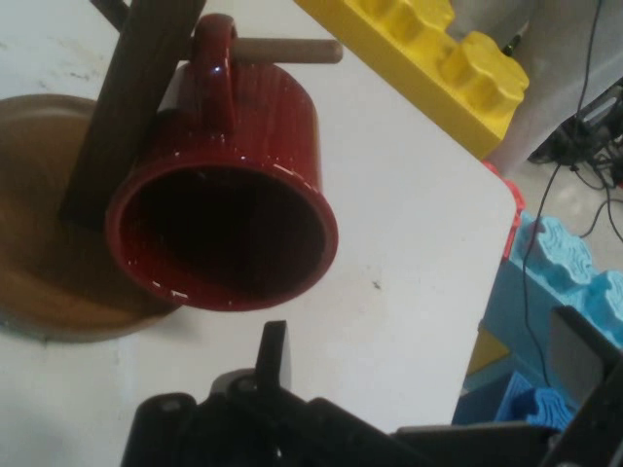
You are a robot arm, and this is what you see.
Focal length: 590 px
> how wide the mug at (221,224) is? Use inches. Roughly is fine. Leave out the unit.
3
